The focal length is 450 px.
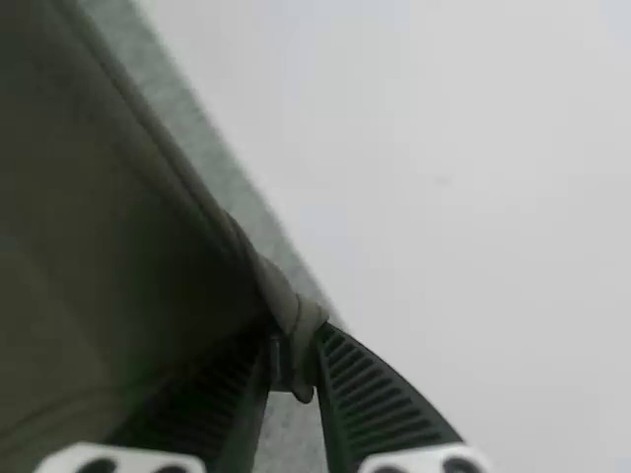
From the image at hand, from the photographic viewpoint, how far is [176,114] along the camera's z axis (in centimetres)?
28.0

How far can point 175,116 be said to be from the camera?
0.916 ft

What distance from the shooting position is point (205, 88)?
0.979 feet

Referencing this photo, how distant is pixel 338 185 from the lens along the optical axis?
289 millimetres

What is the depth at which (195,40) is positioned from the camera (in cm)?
28.9

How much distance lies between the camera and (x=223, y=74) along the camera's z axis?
294 mm

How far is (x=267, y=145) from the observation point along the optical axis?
301 millimetres
